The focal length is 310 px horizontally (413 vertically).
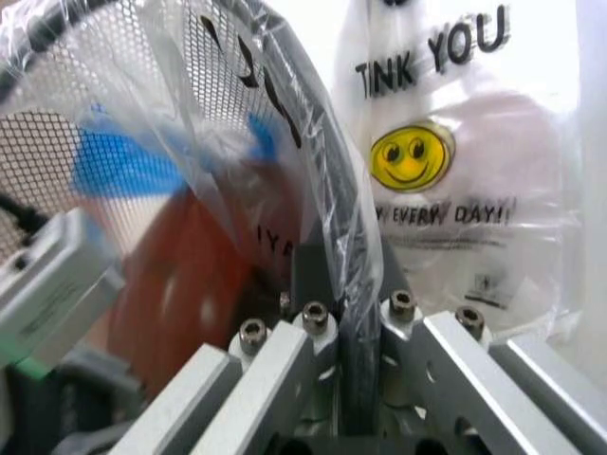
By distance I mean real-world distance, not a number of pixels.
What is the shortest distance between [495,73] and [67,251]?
349 mm

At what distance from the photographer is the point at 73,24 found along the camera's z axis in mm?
135

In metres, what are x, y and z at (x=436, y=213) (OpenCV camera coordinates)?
(0.164, -0.014, 0.369)

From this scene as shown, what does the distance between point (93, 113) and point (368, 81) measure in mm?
270

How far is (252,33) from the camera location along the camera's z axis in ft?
0.35

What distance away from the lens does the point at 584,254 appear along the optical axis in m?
0.27

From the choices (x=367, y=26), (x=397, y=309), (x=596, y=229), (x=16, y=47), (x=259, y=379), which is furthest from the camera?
(x=367, y=26)

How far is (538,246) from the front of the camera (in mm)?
295

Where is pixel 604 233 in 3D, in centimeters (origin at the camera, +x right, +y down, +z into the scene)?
(26.3, 0.3, 26.3)

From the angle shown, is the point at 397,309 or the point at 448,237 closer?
the point at 397,309

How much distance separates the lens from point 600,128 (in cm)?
25.9

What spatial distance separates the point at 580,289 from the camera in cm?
27.4

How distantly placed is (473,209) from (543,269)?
0.253ft

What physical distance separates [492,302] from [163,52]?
357 millimetres

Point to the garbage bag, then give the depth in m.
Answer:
(218,123), 0.163 m

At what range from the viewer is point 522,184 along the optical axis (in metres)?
0.30

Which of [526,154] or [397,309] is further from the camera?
[526,154]

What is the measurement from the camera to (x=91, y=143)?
17.0cm
